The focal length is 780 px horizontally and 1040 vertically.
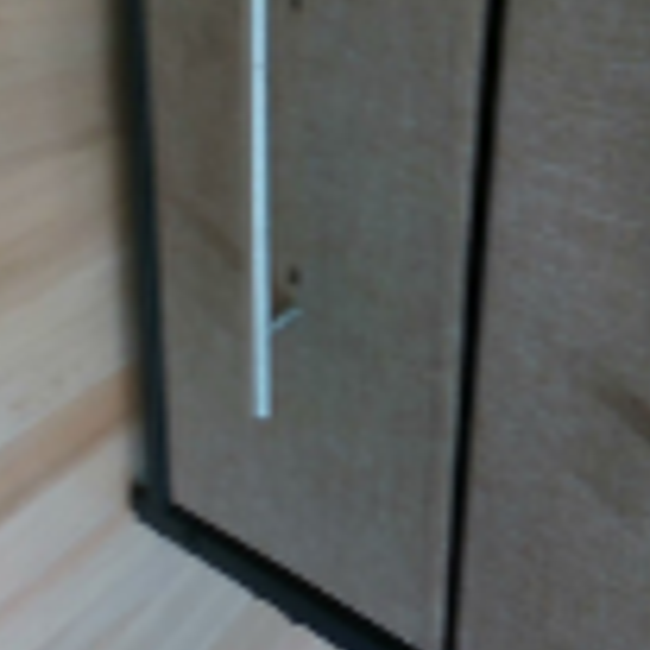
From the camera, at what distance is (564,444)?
349 mm

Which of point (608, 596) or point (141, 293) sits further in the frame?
point (141, 293)

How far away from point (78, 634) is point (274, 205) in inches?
10.03

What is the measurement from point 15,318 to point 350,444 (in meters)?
0.195

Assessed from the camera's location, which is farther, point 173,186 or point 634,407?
point 173,186

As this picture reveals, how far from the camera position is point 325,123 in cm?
38.6

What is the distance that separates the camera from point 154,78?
44.4cm

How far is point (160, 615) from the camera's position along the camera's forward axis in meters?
0.570

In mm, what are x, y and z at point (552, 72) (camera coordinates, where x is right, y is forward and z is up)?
(92, 320, 77)

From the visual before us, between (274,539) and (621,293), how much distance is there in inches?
9.46

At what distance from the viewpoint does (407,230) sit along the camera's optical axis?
373 millimetres

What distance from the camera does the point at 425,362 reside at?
0.382 meters

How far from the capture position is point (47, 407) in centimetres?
46.6

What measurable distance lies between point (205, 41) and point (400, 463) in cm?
19.7

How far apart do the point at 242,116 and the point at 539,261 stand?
0.548ft

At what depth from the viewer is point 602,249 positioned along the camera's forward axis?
1.059 ft

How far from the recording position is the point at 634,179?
31.0cm

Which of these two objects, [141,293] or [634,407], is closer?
[634,407]

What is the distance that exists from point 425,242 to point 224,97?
0.424 ft

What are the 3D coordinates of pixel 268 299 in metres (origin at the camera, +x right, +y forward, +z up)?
(-0.031, 0.427, 0.010)

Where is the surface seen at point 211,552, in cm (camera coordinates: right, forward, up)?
(-7.4, 50.4, -11.0)
